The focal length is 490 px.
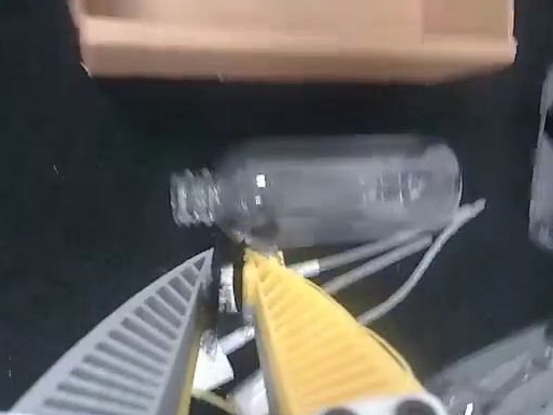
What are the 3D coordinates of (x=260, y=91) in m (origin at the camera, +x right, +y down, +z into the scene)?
(-0.007, -0.051, 0.213)

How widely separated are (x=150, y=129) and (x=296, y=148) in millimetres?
60

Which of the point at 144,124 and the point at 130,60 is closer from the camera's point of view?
the point at 130,60

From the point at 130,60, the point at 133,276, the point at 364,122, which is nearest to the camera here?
the point at 130,60

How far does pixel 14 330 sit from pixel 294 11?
17.3 cm

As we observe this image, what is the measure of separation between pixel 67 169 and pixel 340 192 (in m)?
0.11

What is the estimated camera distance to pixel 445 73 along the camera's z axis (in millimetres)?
214

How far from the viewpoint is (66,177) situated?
7.41 inches

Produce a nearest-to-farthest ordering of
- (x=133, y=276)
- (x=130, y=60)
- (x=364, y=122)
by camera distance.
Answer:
(x=130, y=60)
(x=133, y=276)
(x=364, y=122)

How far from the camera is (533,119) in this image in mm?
263

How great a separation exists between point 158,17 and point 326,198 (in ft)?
0.33

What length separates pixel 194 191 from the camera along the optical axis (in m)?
0.19

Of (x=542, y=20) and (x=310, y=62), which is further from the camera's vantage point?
(x=542, y=20)

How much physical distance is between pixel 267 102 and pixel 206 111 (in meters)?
0.03

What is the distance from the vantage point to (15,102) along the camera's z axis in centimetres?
18.2

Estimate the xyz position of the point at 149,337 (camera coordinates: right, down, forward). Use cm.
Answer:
(-2.6, 2.6, 10.0)

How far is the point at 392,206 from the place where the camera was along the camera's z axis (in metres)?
0.20

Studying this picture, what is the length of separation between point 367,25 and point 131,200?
0.442 ft

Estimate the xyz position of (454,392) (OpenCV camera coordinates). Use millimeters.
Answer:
(80, 83, 223)

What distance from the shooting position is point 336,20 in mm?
224

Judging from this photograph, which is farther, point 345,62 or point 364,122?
point 364,122

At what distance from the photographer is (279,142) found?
0.689 ft

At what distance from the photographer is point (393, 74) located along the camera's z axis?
0.701 feet
